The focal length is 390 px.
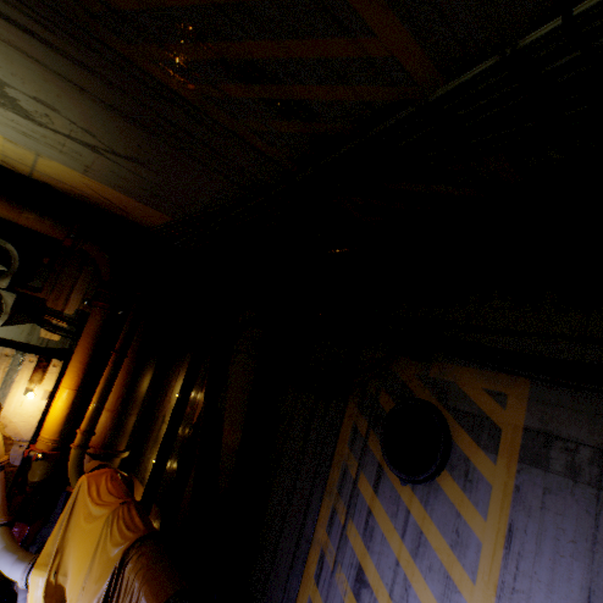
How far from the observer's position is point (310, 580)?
4.51 metres

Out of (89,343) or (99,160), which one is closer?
(99,160)

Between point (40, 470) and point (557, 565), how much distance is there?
8320mm

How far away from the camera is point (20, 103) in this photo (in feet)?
15.3

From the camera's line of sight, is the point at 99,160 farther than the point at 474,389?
Yes

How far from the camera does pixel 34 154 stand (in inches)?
245

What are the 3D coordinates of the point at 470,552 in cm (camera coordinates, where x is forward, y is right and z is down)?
(336, 146, 214)

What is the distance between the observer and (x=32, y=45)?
11.5 ft

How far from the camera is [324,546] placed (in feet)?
14.8

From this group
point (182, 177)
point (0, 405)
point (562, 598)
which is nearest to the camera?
point (562, 598)

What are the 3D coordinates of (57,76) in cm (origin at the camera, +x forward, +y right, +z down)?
(385, -236, -221)

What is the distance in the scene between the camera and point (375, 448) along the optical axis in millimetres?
4422

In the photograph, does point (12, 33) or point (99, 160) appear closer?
point (12, 33)

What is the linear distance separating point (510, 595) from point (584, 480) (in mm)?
1070

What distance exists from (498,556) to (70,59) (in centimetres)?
563

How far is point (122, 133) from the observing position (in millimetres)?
4624

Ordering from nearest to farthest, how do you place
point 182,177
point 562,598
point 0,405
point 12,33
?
point 562,598 → point 12,33 → point 182,177 → point 0,405

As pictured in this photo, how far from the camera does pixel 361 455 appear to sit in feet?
14.9

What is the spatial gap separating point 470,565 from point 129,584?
4104mm

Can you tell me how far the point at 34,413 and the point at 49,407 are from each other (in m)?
0.51

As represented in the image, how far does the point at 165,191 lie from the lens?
6.07m

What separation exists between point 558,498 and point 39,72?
6.00 meters

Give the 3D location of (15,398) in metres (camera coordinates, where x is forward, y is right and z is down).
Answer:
(7.53, -5.27, 1.77)
